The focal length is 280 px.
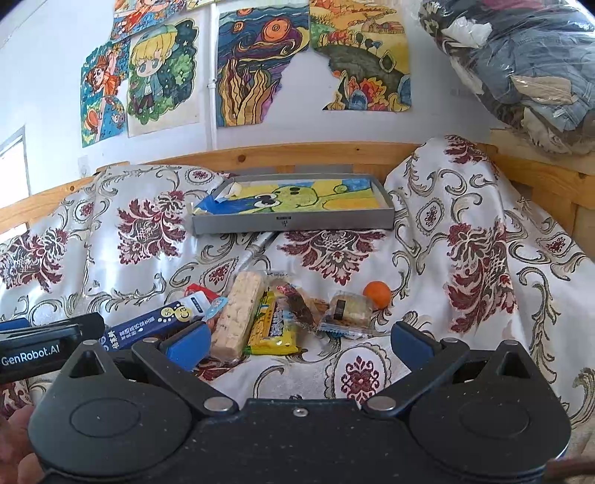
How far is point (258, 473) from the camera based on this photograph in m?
0.036

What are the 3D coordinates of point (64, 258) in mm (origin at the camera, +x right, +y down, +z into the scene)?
(-430, 4, 368)

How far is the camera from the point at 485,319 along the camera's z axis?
0.709 ft

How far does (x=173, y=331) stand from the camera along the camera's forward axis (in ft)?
1.018

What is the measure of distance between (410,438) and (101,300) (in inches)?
16.22

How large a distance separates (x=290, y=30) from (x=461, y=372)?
0.819 metres

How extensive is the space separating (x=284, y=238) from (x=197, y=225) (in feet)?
0.531

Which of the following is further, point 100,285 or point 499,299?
point 100,285

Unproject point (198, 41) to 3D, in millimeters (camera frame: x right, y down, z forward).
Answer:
(-299, -621, 582)

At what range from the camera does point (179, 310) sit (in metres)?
0.323

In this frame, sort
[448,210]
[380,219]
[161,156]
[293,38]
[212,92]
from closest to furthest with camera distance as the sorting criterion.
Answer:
[448,210] → [380,219] → [293,38] → [212,92] → [161,156]

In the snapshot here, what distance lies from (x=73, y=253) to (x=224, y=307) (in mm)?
341

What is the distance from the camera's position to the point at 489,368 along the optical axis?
62 millimetres

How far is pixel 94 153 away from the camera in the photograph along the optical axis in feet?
2.377

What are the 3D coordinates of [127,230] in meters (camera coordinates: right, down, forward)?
(-0.319, -0.047, 0.436)

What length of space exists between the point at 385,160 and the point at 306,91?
0.278m

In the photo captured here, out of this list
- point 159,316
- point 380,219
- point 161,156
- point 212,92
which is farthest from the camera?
point 161,156

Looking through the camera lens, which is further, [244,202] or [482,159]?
[244,202]

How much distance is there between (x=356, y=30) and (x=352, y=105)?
0.759 feet

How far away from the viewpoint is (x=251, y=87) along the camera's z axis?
2.102 feet

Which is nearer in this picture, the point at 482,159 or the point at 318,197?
the point at 482,159

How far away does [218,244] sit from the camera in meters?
0.485

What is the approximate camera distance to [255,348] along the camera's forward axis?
287 mm
